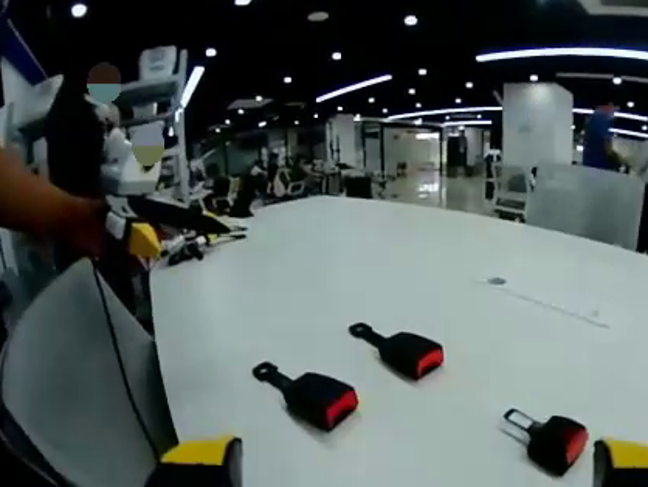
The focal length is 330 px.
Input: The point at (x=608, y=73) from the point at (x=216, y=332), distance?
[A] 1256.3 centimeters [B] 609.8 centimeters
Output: B
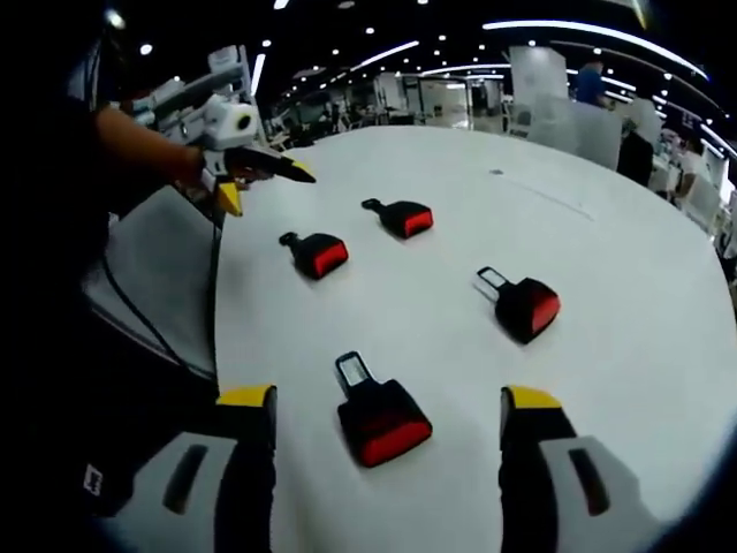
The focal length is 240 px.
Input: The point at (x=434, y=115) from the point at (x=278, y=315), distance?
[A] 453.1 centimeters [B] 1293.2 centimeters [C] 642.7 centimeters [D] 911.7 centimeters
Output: C
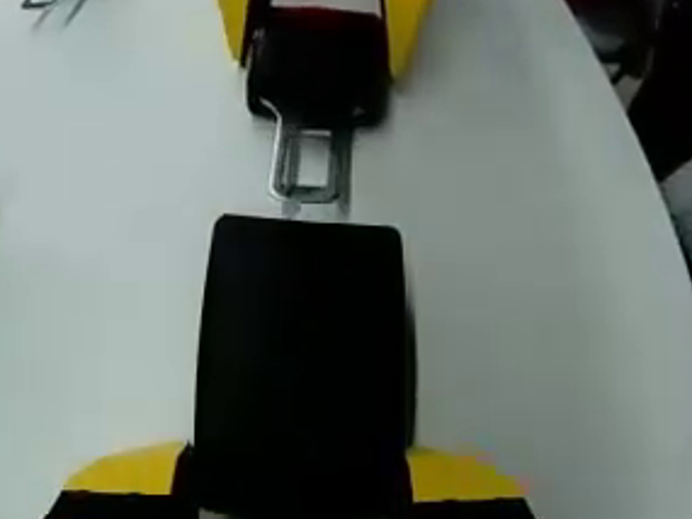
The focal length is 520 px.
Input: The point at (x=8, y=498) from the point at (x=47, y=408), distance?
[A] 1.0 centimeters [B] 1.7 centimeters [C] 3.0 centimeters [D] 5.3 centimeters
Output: C
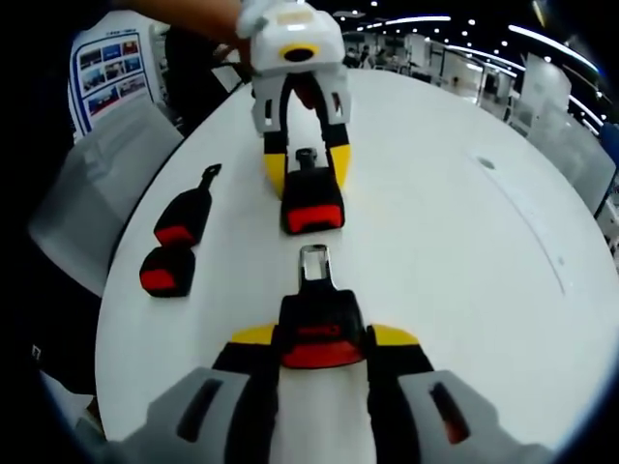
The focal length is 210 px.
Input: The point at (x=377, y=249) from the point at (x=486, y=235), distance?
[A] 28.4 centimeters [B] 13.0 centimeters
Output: B
